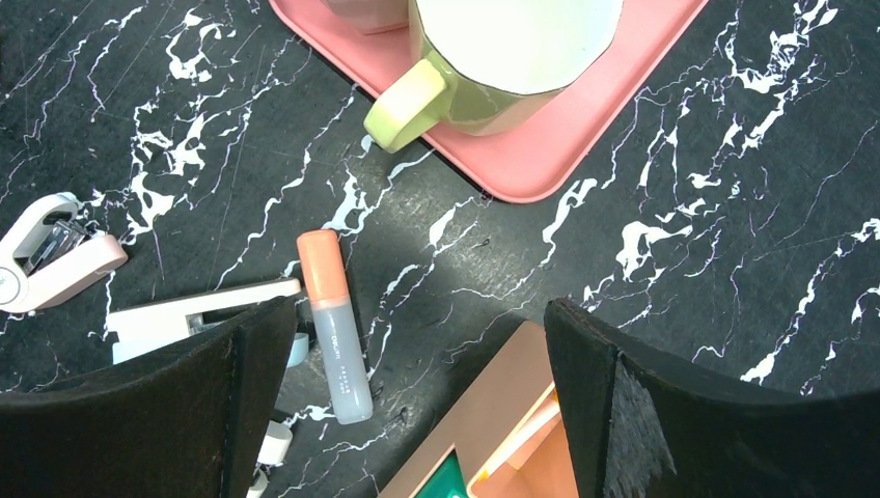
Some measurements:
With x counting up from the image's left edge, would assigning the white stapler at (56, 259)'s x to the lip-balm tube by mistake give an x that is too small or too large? too small
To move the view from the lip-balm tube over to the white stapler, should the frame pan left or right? left
